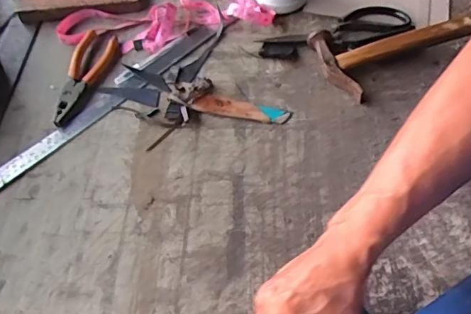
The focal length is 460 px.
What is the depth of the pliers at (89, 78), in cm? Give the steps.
Edges: (117, 36), (53, 122)
Real size across the line of sight ≈ 14.3 cm
Size in pixels = √((117 - 53)² + (122 - 36)²) = 107 px
Distance = focal length × real size / size in pixels = 460 × 14.3 / 107 = 61.5 cm
